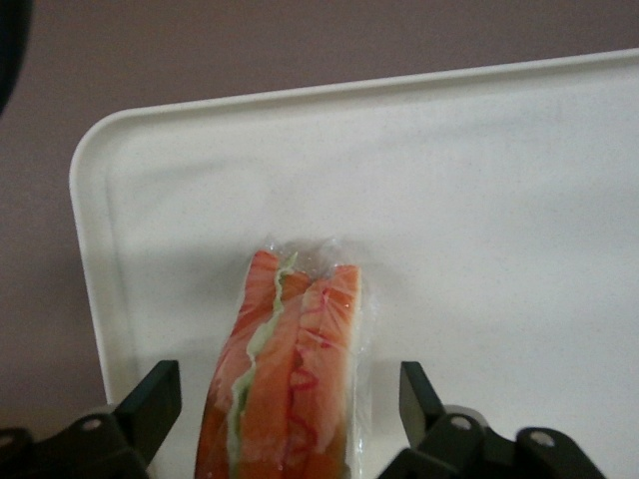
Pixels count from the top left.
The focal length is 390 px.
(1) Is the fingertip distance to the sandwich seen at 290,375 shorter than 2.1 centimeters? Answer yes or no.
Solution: No
